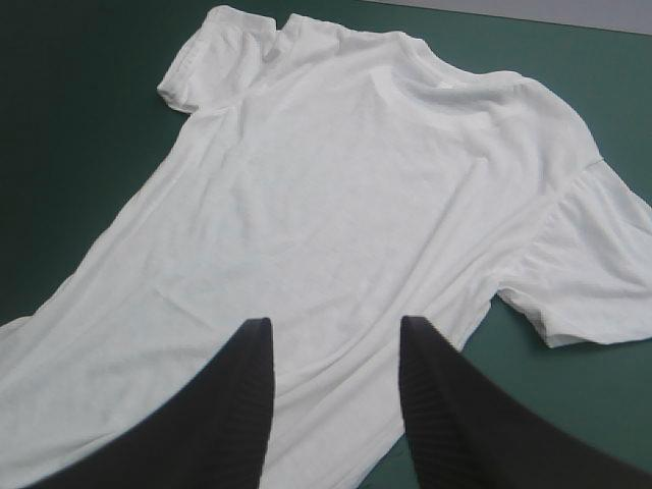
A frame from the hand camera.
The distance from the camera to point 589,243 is 18.2 inches.
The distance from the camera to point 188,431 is 2.9 inches.
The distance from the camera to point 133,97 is 23.5 inches.
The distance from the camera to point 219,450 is 2.9 inches.
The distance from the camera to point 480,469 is 2.5 inches.
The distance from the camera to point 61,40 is 26.0 inches.
